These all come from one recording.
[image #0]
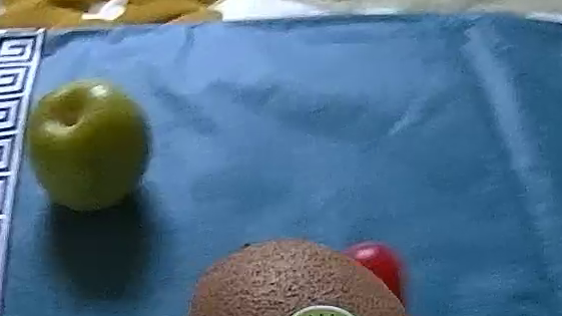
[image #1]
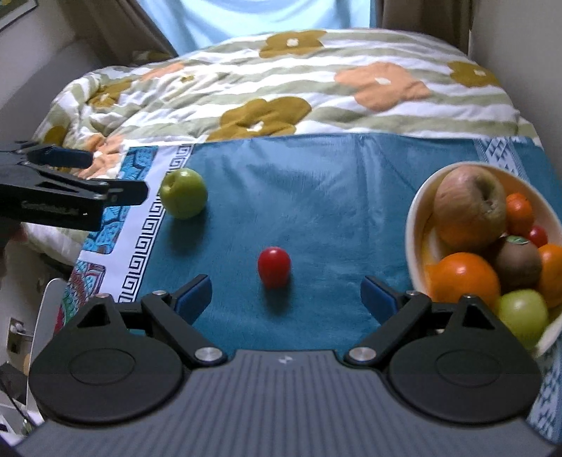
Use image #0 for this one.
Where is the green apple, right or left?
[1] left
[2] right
1
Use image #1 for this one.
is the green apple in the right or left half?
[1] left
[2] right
1
